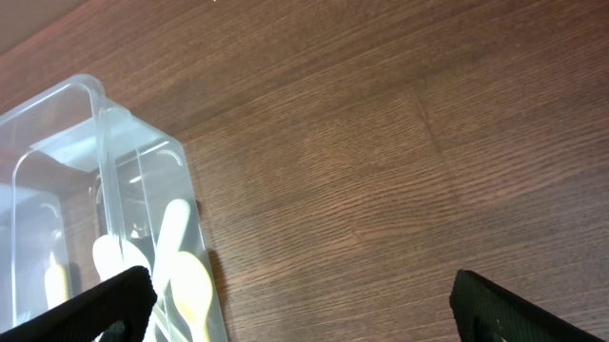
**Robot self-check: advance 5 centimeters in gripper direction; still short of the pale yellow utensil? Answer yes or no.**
Yes

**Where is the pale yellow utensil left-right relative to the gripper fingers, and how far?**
8.7 centimeters left

